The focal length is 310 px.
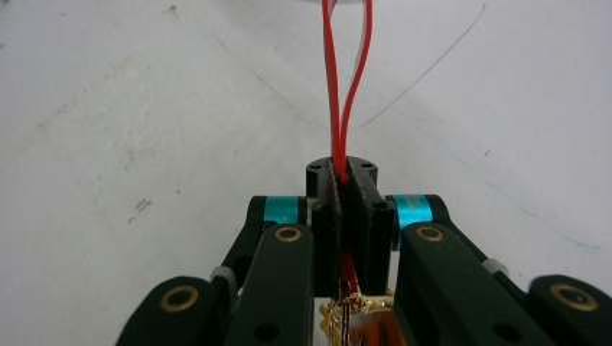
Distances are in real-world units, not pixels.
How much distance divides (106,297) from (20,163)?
4.29 inches

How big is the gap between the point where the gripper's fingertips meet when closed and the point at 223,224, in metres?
0.073

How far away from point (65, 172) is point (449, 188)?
0.218 meters

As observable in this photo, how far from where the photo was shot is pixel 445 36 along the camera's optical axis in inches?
7.48

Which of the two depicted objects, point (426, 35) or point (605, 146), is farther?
point (426, 35)

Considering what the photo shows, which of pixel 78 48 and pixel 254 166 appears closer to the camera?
pixel 254 166

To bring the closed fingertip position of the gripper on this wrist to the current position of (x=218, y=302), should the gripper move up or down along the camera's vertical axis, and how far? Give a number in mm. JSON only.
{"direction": "down", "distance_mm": 17}

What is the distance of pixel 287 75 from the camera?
19.1 centimetres

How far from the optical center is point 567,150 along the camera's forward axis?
157mm

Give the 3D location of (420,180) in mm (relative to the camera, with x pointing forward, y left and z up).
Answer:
(160, -59, -4)

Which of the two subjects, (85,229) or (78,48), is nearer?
(85,229)

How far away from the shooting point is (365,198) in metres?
0.084

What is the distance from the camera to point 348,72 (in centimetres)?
18.8

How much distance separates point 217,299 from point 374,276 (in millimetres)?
43

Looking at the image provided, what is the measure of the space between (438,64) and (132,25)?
0.211 metres

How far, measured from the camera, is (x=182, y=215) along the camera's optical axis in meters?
0.166

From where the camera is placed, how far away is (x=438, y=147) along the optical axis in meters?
0.165

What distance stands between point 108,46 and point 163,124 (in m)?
0.085

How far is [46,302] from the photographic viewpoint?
159mm

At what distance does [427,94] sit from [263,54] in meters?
0.103

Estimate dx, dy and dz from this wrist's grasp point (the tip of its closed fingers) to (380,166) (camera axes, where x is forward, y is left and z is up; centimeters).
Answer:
(5.2, -3.0, 1.0)

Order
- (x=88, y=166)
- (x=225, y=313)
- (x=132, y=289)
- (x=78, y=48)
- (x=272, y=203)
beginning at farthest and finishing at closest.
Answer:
(x=78, y=48) > (x=88, y=166) > (x=132, y=289) > (x=272, y=203) > (x=225, y=313)

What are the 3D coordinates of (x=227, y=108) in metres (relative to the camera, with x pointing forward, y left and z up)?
(0.187, 0.047, 0.038)

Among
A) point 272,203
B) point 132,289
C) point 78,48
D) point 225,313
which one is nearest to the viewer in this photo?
point 225,313

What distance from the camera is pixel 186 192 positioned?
0.170m

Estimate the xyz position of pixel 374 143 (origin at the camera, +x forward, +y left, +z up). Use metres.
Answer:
(0.170, -0.037, 0.016)

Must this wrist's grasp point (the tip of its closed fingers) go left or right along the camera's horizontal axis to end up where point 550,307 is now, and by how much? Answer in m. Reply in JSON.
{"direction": "right", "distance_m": 0.032}
